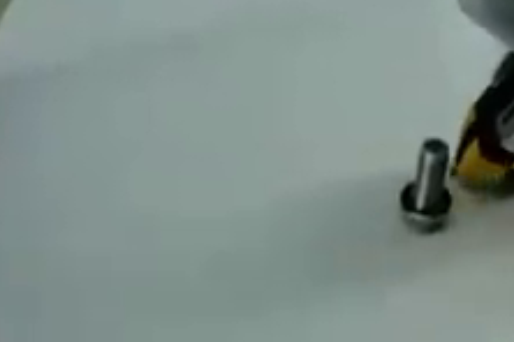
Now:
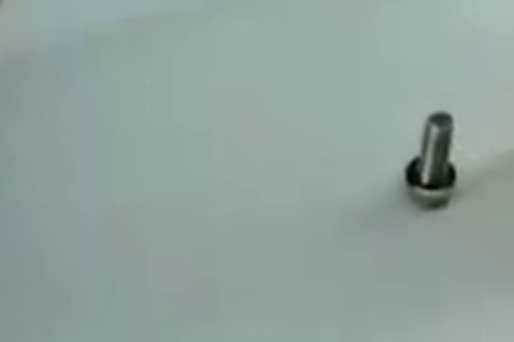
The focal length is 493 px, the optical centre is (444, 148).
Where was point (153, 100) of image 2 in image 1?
[151, 121]
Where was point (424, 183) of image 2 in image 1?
[419, 208]
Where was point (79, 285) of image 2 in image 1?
[76, 303]
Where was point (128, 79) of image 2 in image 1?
[126, 100]
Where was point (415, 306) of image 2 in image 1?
[410, 328]
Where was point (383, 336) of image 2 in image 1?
out of view
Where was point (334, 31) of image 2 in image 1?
[330, 55]
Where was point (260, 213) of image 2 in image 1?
[256, 236]
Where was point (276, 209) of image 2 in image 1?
[273, 231]
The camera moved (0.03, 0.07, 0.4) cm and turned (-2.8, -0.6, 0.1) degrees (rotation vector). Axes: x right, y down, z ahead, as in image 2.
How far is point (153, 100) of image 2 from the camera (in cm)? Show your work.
Match in image 1: (151, 121)
Lens distortion: too large to triangulate
Depth by eye: about 37.3 cm
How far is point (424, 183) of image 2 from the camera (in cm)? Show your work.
Match in image 1: (419, 208)
Lens distortion: small
Without the rotation = (419, 208) rotated by (2.8, 0.6, -0.1) degrees = (424, 184)
Shift in y = 184 - 183 = 1 px, too small to triangulate
Depth by eye: about 32.6 cm
